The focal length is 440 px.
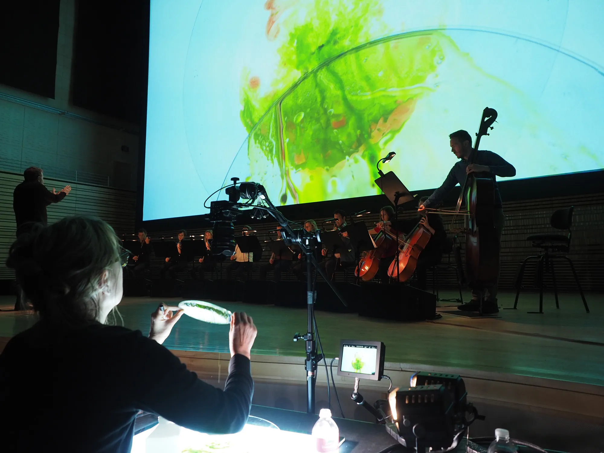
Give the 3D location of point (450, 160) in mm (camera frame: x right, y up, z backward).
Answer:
(1748, 772, -5152)

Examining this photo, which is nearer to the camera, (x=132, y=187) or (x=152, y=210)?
(x=152, y=210)

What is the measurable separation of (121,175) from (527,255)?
9199mm

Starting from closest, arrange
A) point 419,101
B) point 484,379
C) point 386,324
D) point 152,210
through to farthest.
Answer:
point 484,379
point 386,324
point 419,101
point 152,210

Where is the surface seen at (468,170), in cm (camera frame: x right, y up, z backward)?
(128, 43, -336)

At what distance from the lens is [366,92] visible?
5613 mm

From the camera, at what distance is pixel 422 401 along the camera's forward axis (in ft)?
3.56

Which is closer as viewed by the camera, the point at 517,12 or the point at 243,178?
the point at 517,12

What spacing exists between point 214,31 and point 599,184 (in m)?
5.65

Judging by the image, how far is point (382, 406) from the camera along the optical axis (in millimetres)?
2045

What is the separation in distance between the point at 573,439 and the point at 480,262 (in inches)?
67.5

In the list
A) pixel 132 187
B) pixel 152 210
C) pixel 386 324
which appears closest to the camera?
pixel 386 324

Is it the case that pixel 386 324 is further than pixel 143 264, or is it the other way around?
pixel 143 264

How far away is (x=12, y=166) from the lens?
902 cm

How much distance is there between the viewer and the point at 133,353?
2.73ft

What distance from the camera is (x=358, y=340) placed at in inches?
70.9

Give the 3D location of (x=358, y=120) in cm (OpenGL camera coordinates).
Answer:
(74, 138, -569)

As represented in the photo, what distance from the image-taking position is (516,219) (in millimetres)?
6051

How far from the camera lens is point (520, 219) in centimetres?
602

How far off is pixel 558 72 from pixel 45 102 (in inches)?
378

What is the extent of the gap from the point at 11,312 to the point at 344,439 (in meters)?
4.81

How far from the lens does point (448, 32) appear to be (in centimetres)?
504

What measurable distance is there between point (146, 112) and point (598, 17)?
23.5ft
